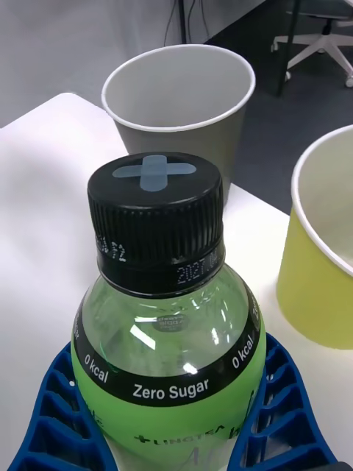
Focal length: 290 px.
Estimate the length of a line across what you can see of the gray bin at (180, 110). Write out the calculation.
True size ~ 19.4 cm
Edge pixels: (102, 97), (240, 130)
Size in pixels = sqrt((240 - 102)**2 + (130 - 97)**2) = 142 px
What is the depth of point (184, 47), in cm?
44.2
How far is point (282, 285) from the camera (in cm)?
39.0
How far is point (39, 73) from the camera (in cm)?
151.9
